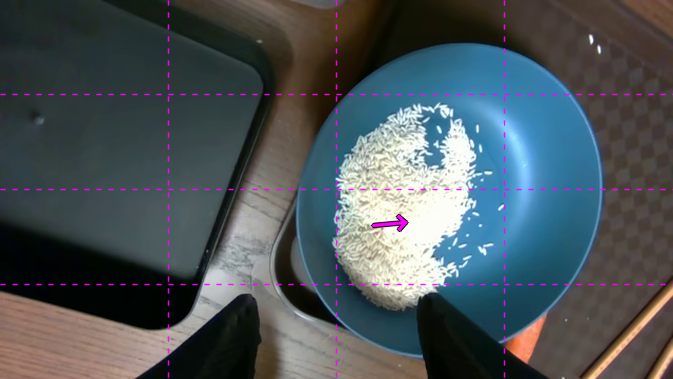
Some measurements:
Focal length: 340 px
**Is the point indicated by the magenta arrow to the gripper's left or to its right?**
right

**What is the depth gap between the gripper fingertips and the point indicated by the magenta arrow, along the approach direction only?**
approximately 14.4cm

